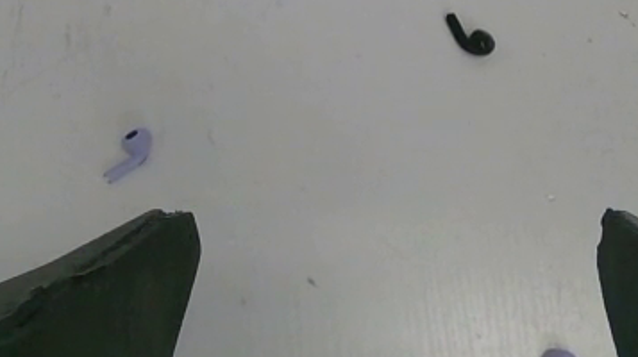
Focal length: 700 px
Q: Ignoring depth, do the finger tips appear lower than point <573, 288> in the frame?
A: no
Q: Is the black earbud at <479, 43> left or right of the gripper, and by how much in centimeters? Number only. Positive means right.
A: 4.7
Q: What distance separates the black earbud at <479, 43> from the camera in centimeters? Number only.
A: 39.5
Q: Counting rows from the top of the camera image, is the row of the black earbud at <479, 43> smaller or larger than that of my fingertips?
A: smaller
